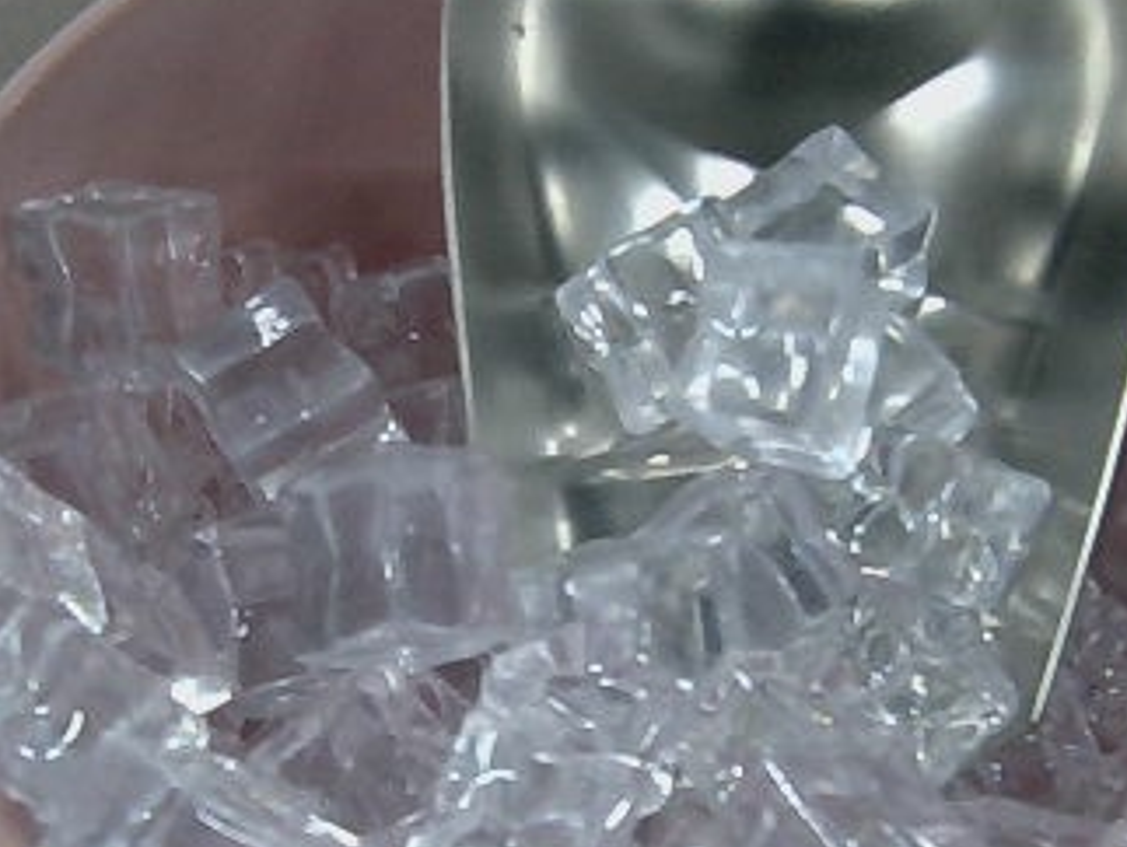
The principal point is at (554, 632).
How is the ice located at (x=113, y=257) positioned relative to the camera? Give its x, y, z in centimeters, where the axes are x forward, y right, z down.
(22.8, -6.2, -5.3)

